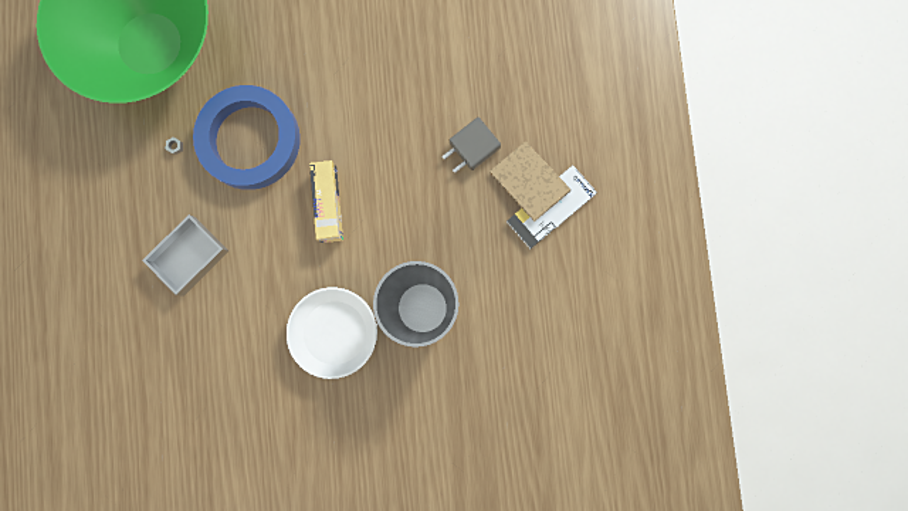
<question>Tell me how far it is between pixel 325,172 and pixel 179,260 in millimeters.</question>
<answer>189 millimeters</answer>
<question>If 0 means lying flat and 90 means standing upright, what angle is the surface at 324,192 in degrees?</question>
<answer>0°</answer>
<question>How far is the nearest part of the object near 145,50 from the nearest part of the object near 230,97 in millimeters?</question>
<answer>39 millimeters</answer>
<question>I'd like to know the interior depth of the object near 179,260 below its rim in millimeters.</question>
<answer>19 millimeters</answer>
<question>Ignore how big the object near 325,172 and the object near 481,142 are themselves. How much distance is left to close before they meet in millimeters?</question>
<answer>116 millimeters</answer>
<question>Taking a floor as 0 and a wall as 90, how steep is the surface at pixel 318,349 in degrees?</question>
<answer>1°</answer>
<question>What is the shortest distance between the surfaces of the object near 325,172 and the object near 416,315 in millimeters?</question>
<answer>81 millimeters</answer>
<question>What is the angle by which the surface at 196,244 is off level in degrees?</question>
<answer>0°</answer>
